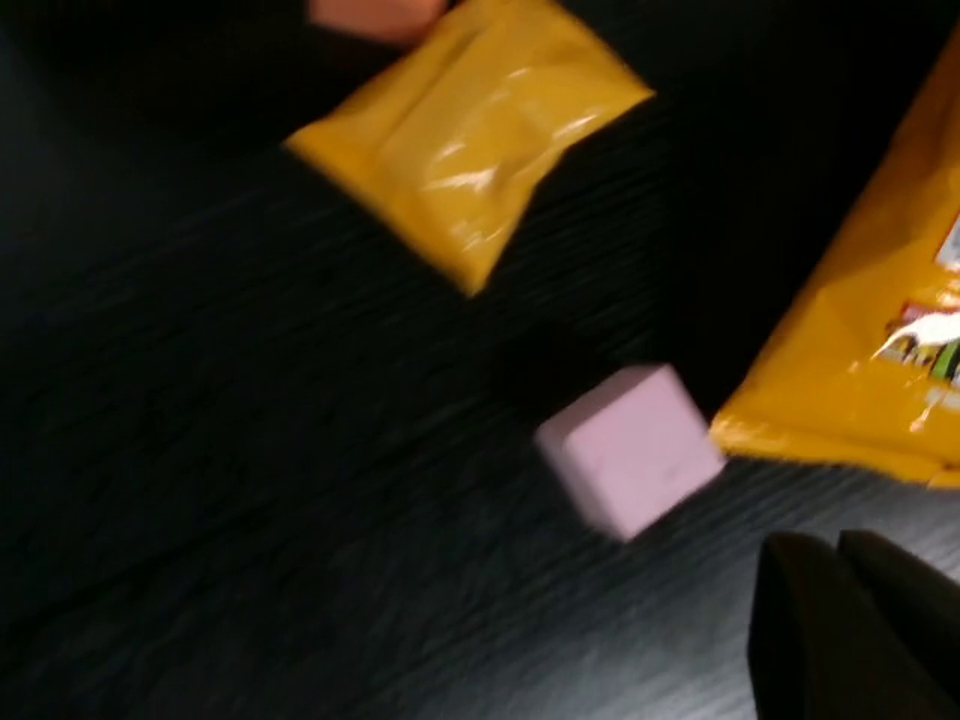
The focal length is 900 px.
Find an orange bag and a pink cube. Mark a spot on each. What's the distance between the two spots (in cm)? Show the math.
Orange bag: pixel (870, 345), depth ≈ 27.2 cm
Pink cube: pixel (630, 447), depth ≈ 26.0 cm
Offset in the image plane ≈ 7.9 cm
Depth offset = 27.2 - 26.0 = 1.2 cm
Distance = √(offset in the image plane² + depth offset²) = √(7.9² + 1.2²) = 8.0 cm
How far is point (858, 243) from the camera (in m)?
0.28
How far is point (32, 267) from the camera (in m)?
0.27
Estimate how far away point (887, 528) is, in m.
0.31
